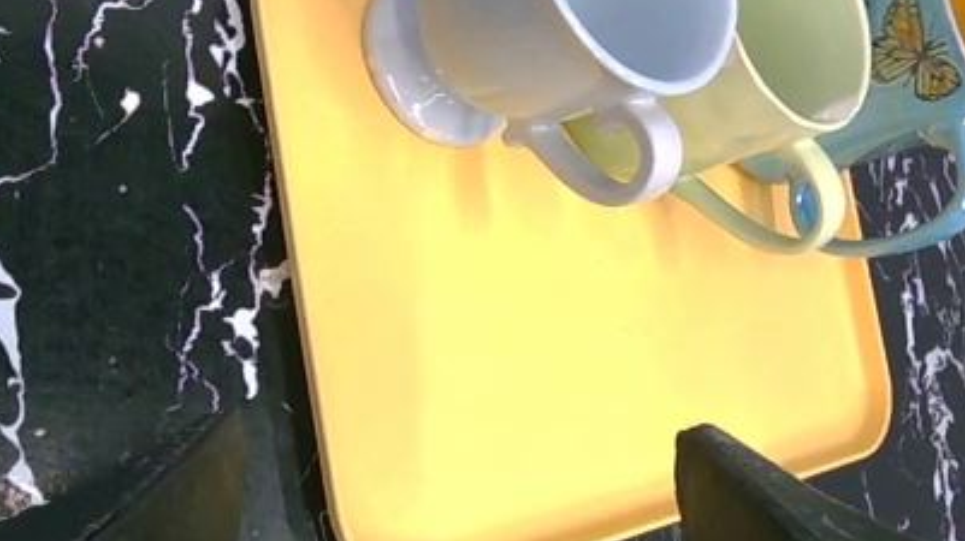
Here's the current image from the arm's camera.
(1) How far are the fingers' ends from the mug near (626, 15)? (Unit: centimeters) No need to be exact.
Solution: 20 centimeters
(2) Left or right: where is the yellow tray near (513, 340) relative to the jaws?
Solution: right
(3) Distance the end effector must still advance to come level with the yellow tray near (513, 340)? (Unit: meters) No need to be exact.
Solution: 0.13 meters
